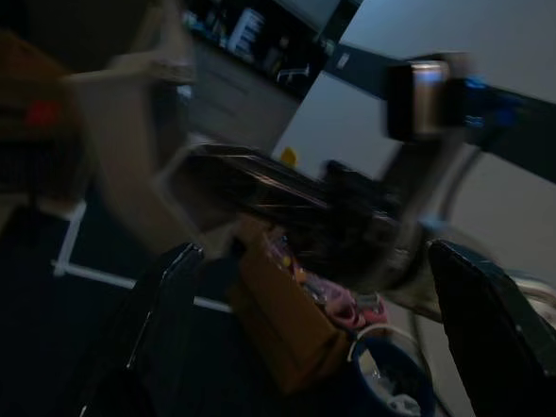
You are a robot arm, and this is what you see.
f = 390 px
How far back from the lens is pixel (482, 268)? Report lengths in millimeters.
approximately 85 millimeters
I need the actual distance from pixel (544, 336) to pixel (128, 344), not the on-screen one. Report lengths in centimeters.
approximately 7.5 centimeters
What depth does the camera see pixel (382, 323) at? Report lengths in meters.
approximately 1.164 meters
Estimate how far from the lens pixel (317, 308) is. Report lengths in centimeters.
approximately 106.4 centimeters
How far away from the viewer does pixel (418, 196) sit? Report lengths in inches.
approximately 7.1 inches
